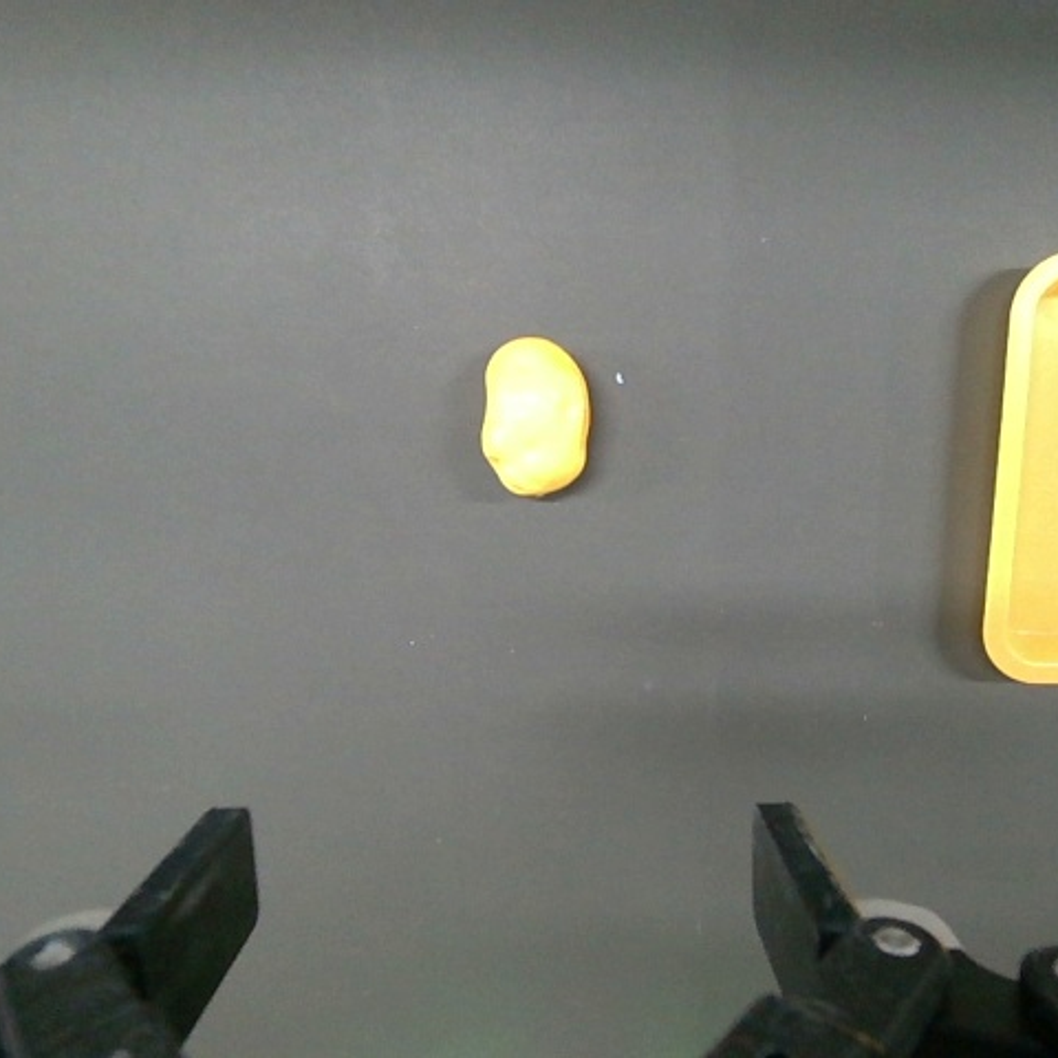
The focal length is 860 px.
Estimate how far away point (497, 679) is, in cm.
57.8
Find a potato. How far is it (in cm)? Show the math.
Pixel: (536, 386)
Edge pixels: (531, 494), (542, 338)
Size in the image = sqrt((542 - 531)^2 + (494 - 338)^2) = 156 px
True size ≈ 9.3 cm
Depth = focal length * true size / size in the image = 860 * 9.3 / 156 = 51.3 cm
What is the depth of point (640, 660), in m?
0.572
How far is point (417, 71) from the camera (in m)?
0.509
